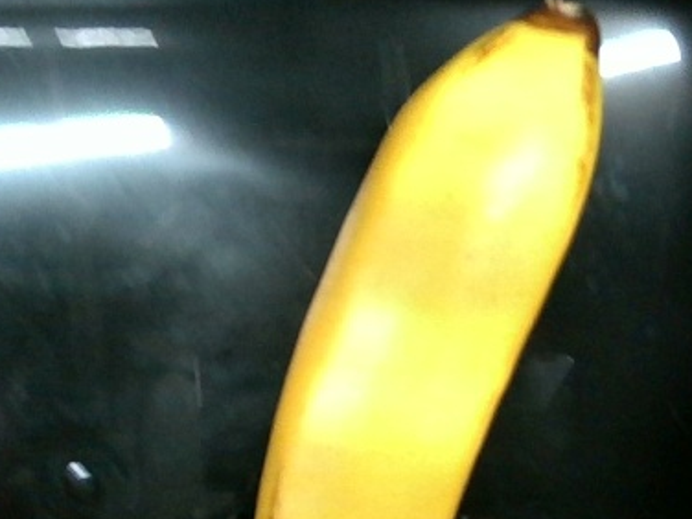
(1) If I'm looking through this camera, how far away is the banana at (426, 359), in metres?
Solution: About 0.111 m from the camera.
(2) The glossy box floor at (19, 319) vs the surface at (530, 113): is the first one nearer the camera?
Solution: no
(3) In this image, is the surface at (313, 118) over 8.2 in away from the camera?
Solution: no
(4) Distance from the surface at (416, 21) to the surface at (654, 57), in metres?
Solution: My estimate is 0.046 m.
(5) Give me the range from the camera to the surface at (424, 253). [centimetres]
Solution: 10.8 cm, roughly.
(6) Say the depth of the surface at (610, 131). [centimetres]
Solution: The surface at (610, 131) sits about 13.8 cm away.
